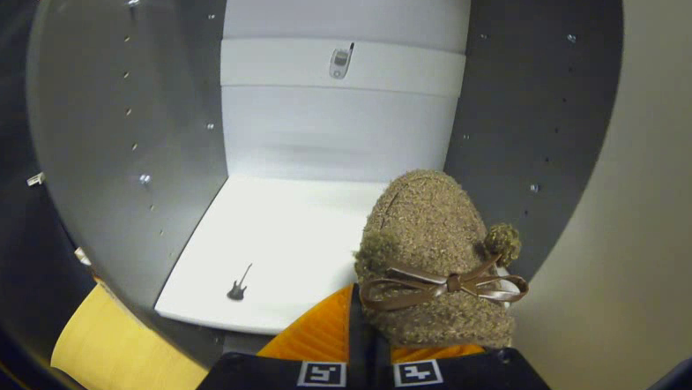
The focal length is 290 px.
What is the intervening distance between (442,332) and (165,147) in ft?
0.887

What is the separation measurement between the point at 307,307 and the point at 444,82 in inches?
14.54

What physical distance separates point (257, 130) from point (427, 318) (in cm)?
38.4

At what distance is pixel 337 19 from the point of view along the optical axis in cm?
30.8

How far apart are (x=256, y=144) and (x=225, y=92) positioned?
103 mm

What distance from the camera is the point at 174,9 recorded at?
0.174m

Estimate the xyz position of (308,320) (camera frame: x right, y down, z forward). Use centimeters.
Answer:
(-1.7, 6.0, 10.9)

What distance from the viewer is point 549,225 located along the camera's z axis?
192mm

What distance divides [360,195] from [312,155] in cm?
10.1

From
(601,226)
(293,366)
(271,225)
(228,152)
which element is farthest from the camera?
(228,152)

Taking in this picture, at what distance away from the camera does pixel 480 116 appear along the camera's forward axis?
1.041 feet

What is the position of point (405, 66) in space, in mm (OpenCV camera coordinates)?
(79, -200, 353)

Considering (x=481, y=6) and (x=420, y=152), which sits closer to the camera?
(x=481, y=6)

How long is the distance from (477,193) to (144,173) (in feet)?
1.178

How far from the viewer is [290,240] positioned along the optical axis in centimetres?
31.8

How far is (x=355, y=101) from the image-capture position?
385 millimetres

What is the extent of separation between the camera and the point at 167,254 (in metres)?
0.238

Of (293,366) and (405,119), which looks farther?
(405,119)

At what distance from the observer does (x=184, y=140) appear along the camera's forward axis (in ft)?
0.891

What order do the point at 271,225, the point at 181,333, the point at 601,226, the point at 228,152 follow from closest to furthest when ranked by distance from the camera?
the point at 601,226 → the point at 181,333 → the point at 271,225 → the point at 228,152

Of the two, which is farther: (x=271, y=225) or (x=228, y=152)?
(x=228, y=152)

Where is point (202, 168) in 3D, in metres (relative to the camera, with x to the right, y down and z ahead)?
(-0.181, -0.033, 0.330)

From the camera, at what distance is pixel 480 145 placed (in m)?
0.322
